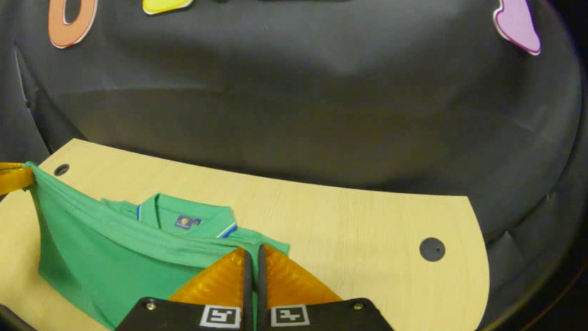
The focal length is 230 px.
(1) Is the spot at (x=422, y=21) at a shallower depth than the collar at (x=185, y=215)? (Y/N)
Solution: Y.
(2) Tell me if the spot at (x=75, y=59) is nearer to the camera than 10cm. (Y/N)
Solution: N.
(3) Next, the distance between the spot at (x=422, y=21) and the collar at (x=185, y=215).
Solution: 494mm.
